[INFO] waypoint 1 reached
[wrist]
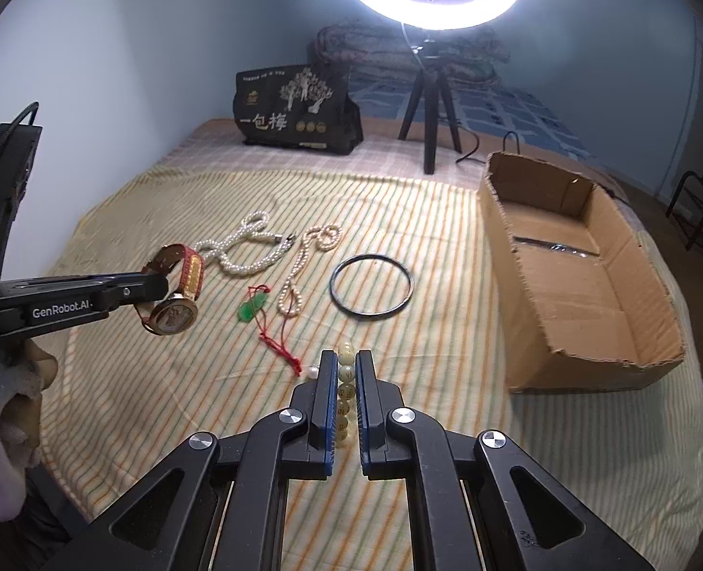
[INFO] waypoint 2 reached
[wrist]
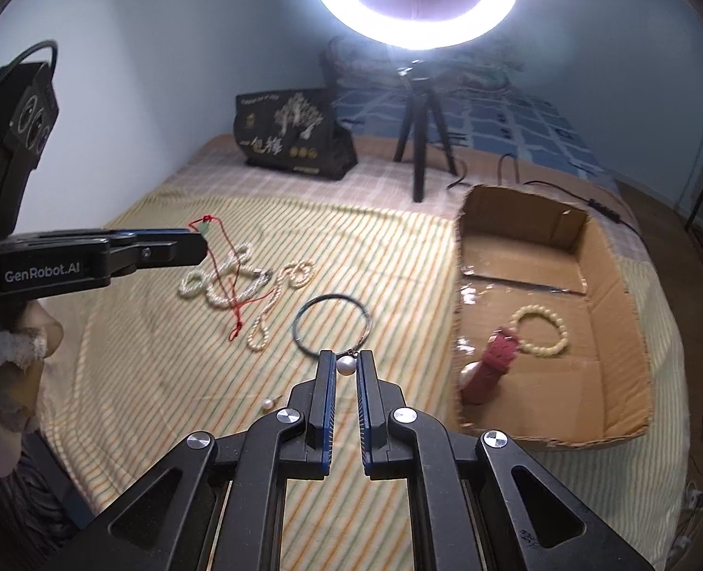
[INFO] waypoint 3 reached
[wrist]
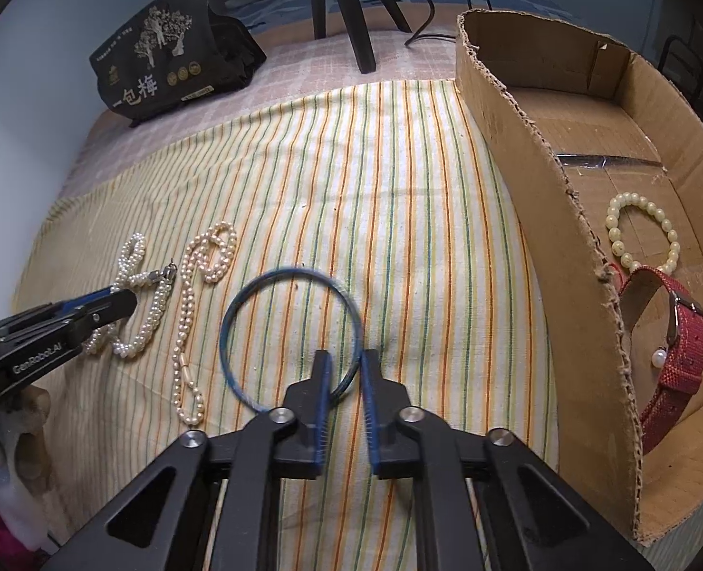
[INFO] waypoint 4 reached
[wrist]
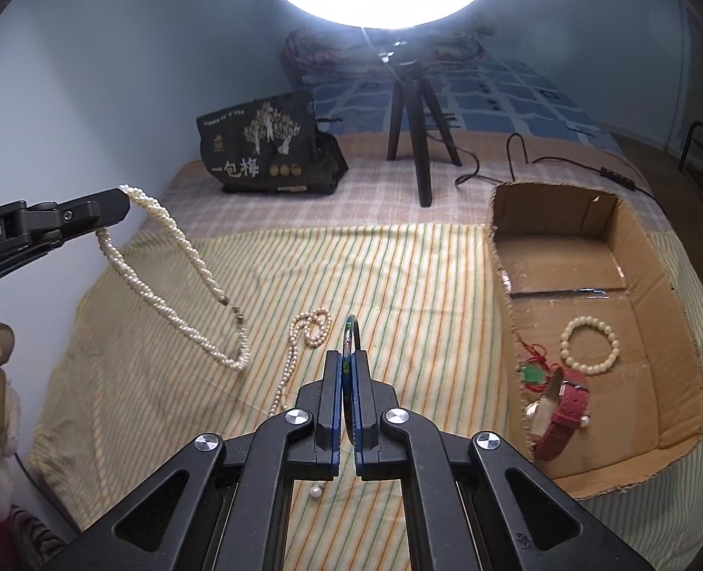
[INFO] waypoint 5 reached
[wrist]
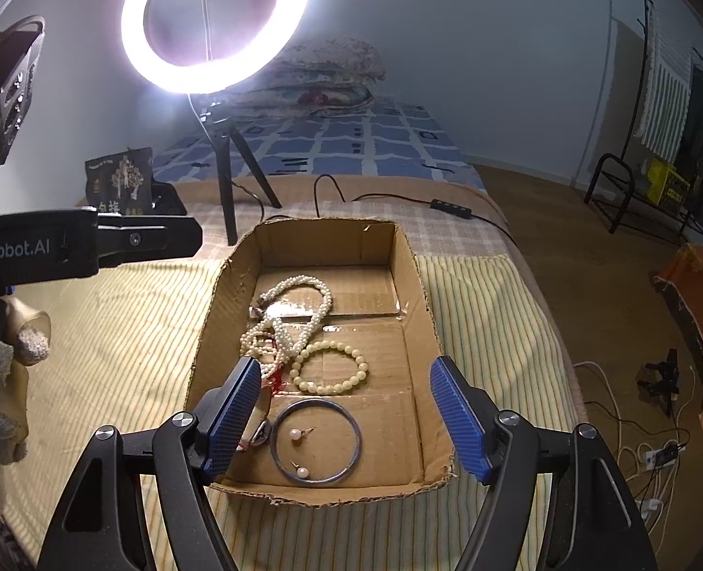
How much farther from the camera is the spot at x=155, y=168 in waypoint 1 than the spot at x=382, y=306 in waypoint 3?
12.0 in

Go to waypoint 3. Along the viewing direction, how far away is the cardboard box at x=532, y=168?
3.2 in

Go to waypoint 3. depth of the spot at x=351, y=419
4.4 in

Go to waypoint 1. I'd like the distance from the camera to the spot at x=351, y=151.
17.2 in

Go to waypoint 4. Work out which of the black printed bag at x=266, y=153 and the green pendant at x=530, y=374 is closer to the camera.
The green pendant

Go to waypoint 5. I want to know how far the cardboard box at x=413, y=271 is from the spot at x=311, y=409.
5.9 in

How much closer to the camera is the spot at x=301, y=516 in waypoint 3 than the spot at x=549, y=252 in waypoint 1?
6.3 in

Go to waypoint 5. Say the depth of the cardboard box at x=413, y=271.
10.3 in

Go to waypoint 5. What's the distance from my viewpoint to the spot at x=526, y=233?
40.8 in

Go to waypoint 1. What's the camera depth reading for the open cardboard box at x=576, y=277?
9.4 in

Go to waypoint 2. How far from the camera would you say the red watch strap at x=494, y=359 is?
6.5 in

